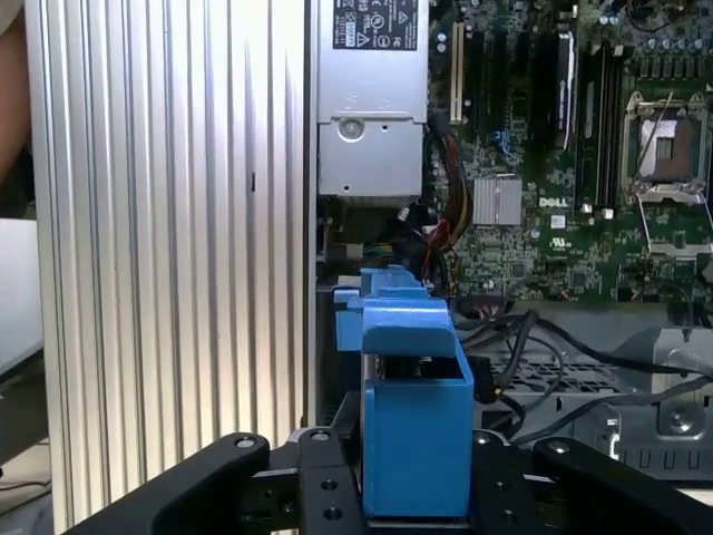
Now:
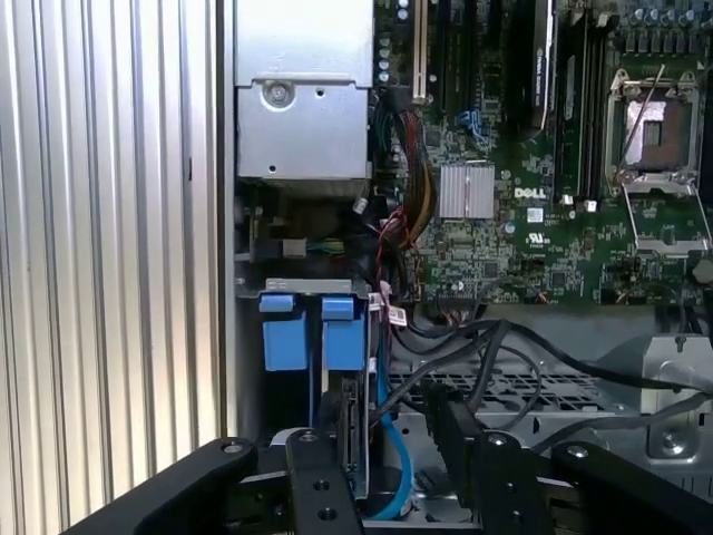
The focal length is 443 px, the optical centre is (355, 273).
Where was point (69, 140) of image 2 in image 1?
[151, 158]
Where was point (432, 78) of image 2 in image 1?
[467, 103]
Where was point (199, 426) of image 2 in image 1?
[260, 406]
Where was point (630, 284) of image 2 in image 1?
[644, 283]
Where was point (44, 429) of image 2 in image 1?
[127, 406]
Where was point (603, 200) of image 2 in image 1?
[619, 208]
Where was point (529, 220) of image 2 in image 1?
[553, 226]
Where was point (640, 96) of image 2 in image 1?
[653, 115]
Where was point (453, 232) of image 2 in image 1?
[485, 237]
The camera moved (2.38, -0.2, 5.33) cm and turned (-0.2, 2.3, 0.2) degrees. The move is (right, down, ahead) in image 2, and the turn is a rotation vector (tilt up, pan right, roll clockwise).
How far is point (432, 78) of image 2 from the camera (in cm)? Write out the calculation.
Same point in image 1: (467, 103)
Lens distortion: small
Corrected for the turn = (467, 103) rotated by (0.2, -2.3, -0.2) degrees = (448, 102)
Disparity in y = 102 - 78 = 24 px
Pixels from centre = 102 - 273 = -171 px
Depth = (focal length · move down - pixels from centre · move ahead) / disparity = (443 · (-0.2) - (-171) · 5.33) / 24 = (-88.6 - (-911.43)) / 24 = 822.83 / 24 = 34.3 cm
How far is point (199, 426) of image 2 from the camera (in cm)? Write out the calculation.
Same point in image 1: (260, 406)
Lens distortion: small
Corrected for the turn = (260, 406) rotated by (0.2, -2.3, -0.2) degrees = (242, 406)
Disparity in x = 242 - 199 = 43 px
Pixels from centre = 242 - 355 = -113 px
Depth = (focal length · move right - pixels from centre · move ahead) / disparity = (443 · 2.38 - (-113) · 5.33) / 43 = (1054.34 - (-602.29)) / 43 = 1656.63 / 43 = 38.5 cm
